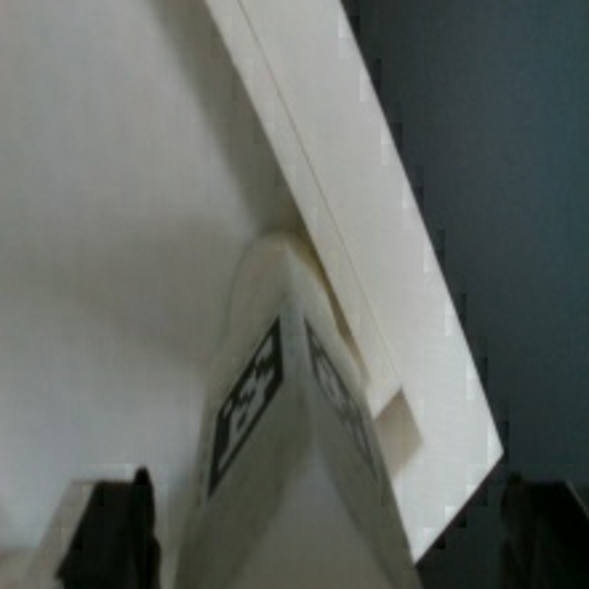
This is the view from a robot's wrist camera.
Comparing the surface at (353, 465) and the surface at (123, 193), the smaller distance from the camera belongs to the surface at (353, 465).
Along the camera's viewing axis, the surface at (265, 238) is 0.140 m out.
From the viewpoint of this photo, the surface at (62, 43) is 0.129 m away.
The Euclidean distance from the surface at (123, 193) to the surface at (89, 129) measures 0.015 m.
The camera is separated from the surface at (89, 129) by 0.134 m.
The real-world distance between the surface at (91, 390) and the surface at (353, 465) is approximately 0.114 m.
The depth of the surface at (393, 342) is 0.126 m.
